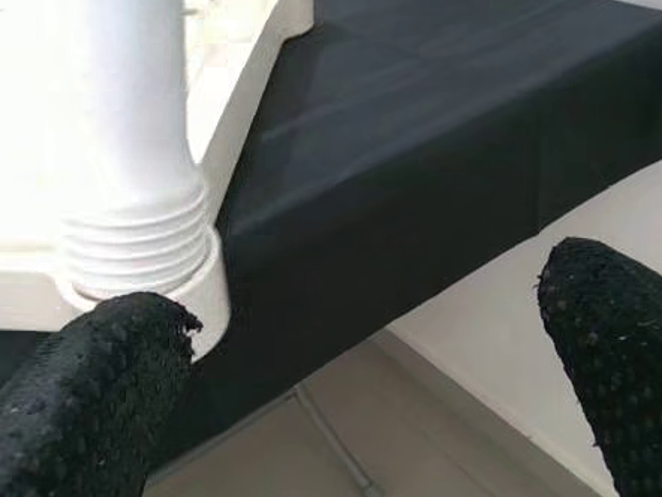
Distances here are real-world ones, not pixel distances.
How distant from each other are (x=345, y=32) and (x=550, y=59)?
0.15m

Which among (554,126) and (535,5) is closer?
(554,126)

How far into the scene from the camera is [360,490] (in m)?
0.87

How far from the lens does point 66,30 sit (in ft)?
0.61

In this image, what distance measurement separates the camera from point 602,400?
82mm

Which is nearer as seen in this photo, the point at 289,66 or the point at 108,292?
the point at 108,292

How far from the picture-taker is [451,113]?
342 millimetres

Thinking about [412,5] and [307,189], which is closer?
[307,189]

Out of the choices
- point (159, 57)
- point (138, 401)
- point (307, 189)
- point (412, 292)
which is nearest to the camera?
point (138, 401)

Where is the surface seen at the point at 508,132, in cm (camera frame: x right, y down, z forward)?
(10.4, -6.8, 35.8)

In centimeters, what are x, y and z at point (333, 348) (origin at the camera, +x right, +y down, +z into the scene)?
(0.2, 5.3, 32.5)

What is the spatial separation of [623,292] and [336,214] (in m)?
0.22

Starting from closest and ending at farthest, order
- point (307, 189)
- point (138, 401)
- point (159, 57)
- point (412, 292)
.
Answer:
point (138, 401) < point (159, 57) < point (307, 189) < point (412, 292)

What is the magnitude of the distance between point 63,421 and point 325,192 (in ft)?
0.76

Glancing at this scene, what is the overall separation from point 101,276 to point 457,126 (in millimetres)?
207

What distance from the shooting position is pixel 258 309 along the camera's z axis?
28.3cm

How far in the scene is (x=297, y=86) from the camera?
1.246 ft

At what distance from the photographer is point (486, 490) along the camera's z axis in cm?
86.5

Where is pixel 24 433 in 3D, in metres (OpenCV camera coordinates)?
(-0.031, 0.019, 0.061)

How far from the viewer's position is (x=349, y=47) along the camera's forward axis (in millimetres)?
432

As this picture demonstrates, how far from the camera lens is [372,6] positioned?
0.51 metres

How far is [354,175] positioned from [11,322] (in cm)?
16.1

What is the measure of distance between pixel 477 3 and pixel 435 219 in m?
0.25
